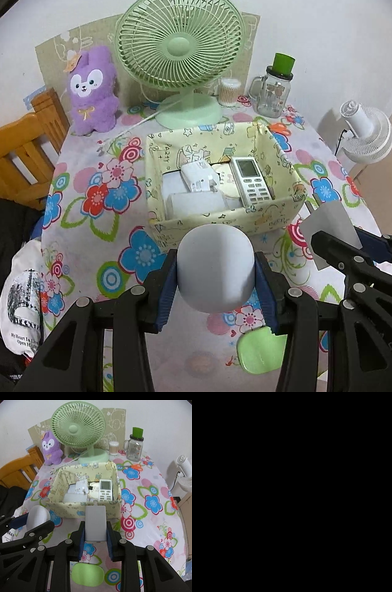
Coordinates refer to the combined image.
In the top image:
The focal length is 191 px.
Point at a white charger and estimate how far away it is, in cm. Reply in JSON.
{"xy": [197, 176], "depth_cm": 28.7}
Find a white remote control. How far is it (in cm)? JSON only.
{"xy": [252, 181], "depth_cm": 30.4}
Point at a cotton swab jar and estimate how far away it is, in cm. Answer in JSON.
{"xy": [229, 92], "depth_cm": 44.8}
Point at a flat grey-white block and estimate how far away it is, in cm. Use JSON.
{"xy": [329, 224], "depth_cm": 12.1}
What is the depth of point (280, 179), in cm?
27.3
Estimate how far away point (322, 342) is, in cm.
20.8
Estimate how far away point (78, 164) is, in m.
0.338
